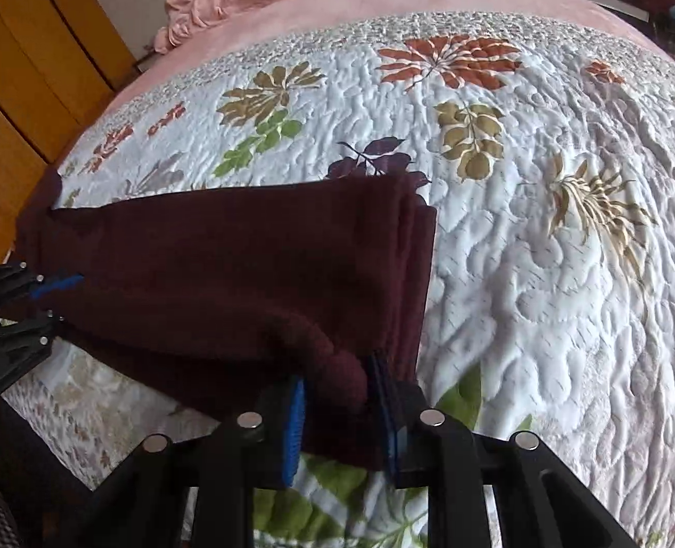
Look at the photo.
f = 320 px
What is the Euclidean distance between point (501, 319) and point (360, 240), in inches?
3.0 in
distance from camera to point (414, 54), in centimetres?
The camera is 28.5 cm from point (414, 54).
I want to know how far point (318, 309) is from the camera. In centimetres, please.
It's about 14.3 cm away.
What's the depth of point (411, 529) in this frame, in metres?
0.095 m or so.
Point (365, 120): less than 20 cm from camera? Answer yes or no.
no
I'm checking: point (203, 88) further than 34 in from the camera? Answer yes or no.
no
